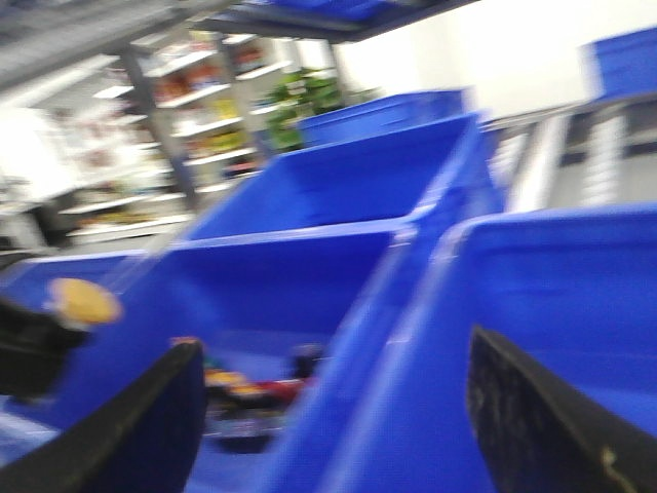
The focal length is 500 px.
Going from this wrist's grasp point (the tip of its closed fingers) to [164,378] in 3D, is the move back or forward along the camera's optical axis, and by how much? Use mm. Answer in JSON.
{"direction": "back", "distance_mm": 23}

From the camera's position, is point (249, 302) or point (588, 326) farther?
point (249, 302)

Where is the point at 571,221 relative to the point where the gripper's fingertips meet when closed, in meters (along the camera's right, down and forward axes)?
(0.188, -0.043, 0.284)

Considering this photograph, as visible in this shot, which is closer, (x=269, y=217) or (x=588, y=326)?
(x=588, y=326)

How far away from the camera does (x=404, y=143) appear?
790mm

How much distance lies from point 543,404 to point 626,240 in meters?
0.36

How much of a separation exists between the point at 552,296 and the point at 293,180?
57.8 cm

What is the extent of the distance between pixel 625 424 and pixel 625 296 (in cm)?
38.4

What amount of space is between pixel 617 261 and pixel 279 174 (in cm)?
62.4

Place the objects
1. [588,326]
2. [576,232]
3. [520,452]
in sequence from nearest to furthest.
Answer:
[520,452]
[576,232]
[588,326]

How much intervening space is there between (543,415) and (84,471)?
69 mm

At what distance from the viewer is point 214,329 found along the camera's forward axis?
0.74m

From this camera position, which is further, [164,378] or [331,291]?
[331,291]

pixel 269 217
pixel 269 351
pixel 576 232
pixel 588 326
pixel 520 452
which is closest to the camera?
pixel 520 452

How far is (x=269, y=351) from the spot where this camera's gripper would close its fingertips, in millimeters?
558

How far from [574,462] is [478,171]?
1.993 feet

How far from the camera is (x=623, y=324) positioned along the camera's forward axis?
1.373ft

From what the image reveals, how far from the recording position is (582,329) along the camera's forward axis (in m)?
0.44

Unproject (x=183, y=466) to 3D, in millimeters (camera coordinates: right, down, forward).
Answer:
(-30, 47, 102)

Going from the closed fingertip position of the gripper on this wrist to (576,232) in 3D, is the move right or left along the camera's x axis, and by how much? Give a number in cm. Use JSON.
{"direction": "right", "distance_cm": 19.4}

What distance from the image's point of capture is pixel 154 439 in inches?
3.48

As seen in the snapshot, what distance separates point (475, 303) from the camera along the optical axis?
0.44m

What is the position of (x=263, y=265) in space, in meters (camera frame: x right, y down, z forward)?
(-0.087, 0.037, 0.633)

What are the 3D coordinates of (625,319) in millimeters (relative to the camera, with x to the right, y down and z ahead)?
(240, 69, 416)

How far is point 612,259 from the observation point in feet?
1.31

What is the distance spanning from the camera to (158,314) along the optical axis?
693 mm

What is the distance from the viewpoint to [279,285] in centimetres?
63.7
